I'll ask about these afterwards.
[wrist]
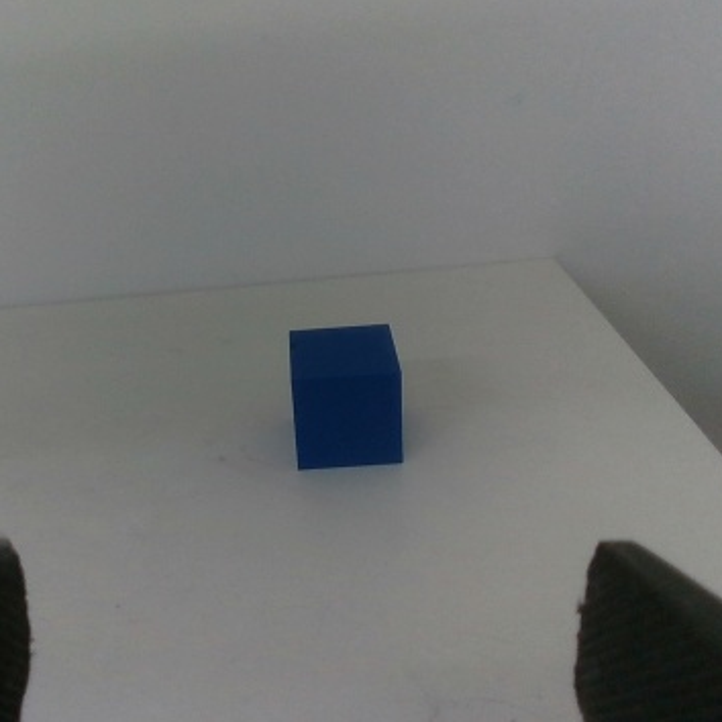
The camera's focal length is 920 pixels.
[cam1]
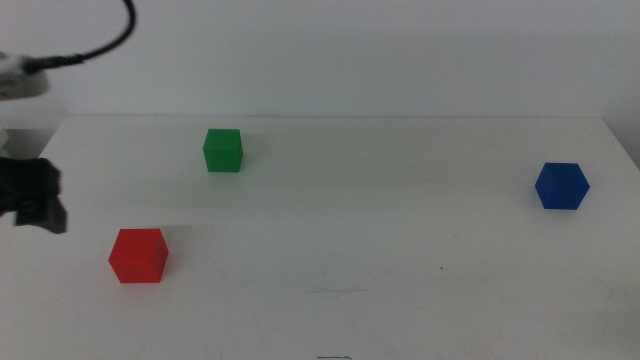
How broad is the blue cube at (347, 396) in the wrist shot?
roughly 0.052 meters

